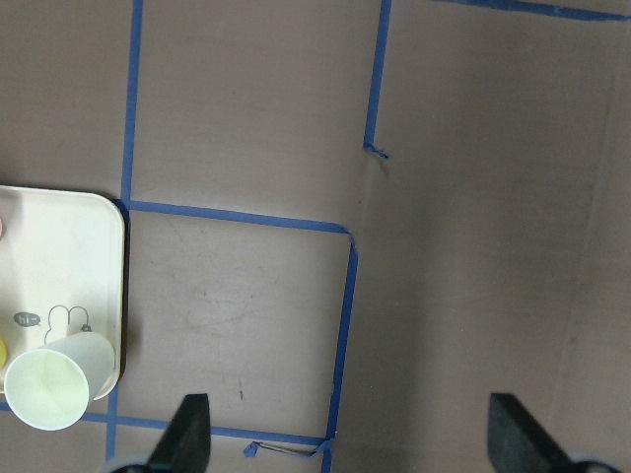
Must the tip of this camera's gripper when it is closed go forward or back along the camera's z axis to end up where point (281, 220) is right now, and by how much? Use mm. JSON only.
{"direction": "forward", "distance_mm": 313}

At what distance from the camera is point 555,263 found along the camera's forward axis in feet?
1.575

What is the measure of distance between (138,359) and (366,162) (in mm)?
322

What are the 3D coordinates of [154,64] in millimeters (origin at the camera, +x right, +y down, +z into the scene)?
(-162, -173, 454)

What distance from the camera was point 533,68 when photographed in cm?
45.5

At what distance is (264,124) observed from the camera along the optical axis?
461 millimetres

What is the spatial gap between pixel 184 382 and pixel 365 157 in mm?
309

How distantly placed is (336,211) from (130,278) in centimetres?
22.8

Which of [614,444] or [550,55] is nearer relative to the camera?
[550,55]

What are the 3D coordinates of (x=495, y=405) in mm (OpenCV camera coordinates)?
(54, 51, 140)

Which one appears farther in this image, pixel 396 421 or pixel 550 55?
pixel 396 421

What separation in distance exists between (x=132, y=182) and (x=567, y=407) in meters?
0.525

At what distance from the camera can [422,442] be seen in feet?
1.659

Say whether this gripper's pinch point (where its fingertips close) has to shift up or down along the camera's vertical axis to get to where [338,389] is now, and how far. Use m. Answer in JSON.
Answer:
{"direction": "down", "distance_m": 0.107}

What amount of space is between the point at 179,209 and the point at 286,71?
17.7cm

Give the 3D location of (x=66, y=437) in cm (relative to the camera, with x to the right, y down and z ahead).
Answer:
(-28.0, 22.1, 50.7)

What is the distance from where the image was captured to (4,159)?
0.465 meters

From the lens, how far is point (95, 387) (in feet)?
1.400

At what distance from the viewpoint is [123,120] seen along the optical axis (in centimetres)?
46.1

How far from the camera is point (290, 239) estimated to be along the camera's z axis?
477mm

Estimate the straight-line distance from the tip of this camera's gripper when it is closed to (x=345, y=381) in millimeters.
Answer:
351

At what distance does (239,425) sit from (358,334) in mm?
166

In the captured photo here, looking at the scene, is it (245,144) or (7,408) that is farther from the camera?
(7,408)

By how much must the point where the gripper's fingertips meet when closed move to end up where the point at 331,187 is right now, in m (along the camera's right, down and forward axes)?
(0.002, -0.110, 0.309)

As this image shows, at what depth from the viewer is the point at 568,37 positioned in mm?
451
